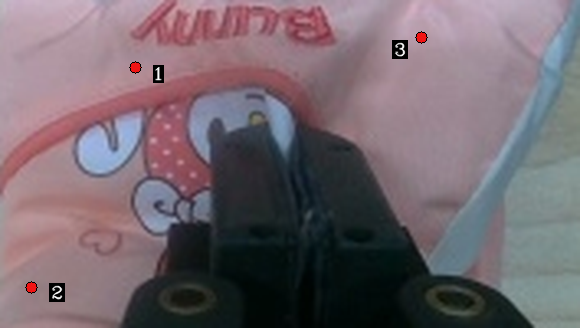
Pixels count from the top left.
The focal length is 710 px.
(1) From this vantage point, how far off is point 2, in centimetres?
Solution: about 10.6cm
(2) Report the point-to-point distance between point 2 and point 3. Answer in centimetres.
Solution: about 8.0cm
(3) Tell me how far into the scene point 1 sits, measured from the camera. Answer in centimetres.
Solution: about 12.7cm
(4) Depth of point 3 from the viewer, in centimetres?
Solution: about 13.2cm
